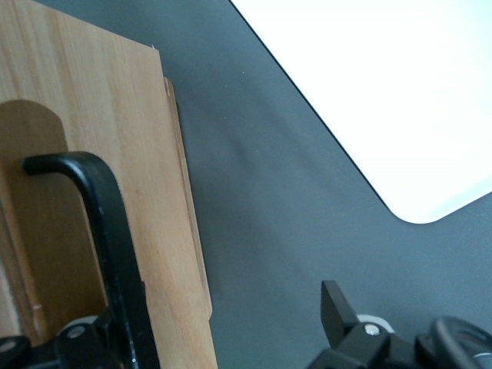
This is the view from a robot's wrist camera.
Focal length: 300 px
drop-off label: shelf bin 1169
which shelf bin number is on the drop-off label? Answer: the label says shelf bin 1169.
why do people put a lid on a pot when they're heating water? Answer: the lid keeps heat in so the water boils faster.
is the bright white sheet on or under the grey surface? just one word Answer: on
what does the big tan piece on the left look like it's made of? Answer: it looks like it's made of wood.
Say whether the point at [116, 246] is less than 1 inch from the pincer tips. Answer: no
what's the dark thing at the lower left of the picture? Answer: it's a curved black gripper finger.
